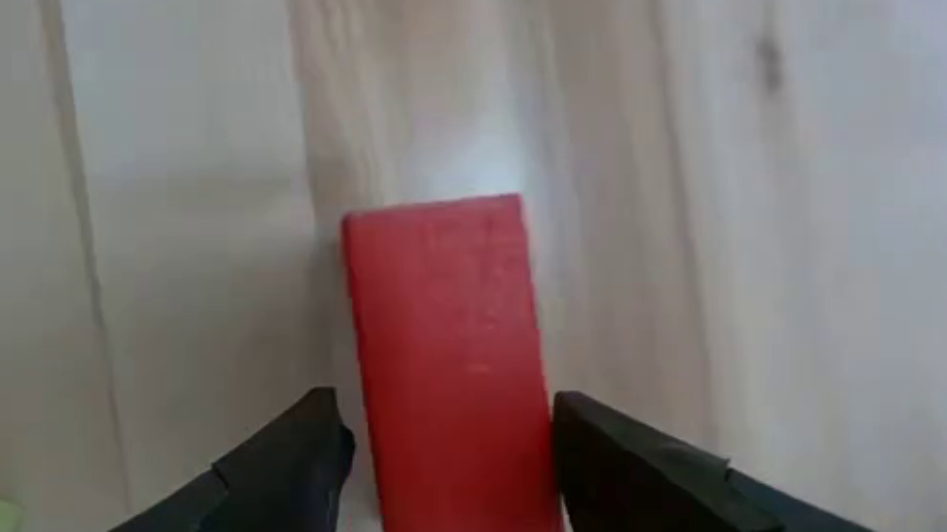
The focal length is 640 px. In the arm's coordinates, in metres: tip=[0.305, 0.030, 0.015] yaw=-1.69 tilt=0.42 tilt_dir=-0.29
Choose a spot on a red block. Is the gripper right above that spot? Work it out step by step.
Red block: pixel (436, 256)
Spot straight below the gripper: (452, 417)
Error right in the picture ≈ -0.004 m
Error up in the picture ≈ 0.027 m
Picture right, in the arm's axes = (cos(yaw), sin(yaw)) = (cos(-1.69), sin(-1.69)) = (-0.119, -0.993)
Picture up, in the arm's axes = (-sin(yaw), cos(yaw)) = (0.993, -0.119)
Move = error right × picture right + error up × picture up = -0.004 × (-0.119, -0.993) + 0.027 × (0.993, -0.119) = (0.027, 0.001) m
New position = tip + move = (0.305, 0.030) + (0.027, 0.001) = (0.332, 0.031) m
Length of the move = √(0.027² + 0.001²) = 0.027 m
Lined up (within 0.02 m)? 0.027 ≥ 0.02, so no
